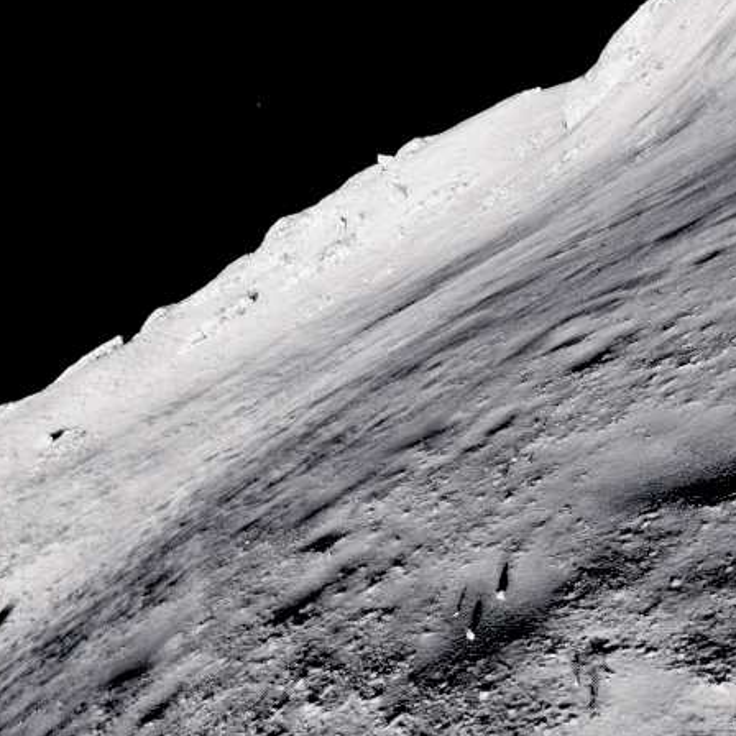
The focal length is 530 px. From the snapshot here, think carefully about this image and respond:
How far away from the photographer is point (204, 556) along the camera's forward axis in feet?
28.3

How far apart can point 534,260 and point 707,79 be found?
29299 mm

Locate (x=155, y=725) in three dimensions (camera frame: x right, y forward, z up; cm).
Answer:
(-170, 436, -284)

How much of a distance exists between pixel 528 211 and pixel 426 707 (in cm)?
4223

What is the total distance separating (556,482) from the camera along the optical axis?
421cm

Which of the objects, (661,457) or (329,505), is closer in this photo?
(661,457)

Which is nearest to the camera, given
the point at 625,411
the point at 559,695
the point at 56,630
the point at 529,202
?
the point at 559,695

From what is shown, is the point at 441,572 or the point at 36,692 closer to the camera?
the point at 441,572

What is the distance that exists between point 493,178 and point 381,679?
5994 cm

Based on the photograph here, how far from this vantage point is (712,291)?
19.5 ft

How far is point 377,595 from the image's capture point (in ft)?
13.7

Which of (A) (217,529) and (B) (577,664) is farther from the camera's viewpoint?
(A) (217,529)

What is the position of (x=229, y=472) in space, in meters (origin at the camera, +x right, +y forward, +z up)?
(-4.66, 17.97, -3.45)

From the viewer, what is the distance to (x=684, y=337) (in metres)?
5.28

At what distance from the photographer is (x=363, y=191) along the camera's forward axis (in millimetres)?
78579

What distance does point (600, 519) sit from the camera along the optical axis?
11.4 ft

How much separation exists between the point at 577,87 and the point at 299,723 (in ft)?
215

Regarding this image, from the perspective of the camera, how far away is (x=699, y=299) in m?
5.94

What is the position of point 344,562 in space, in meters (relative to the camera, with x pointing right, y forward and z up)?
(-0.22, 5.06, -1.82)

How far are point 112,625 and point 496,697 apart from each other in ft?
26.9

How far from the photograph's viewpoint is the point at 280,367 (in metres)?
40.7

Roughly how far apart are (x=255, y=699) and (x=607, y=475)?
2990 millimetres

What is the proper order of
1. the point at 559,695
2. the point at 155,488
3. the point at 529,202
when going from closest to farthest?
the point at 559,695
the point at 155,488
the point at 529,202
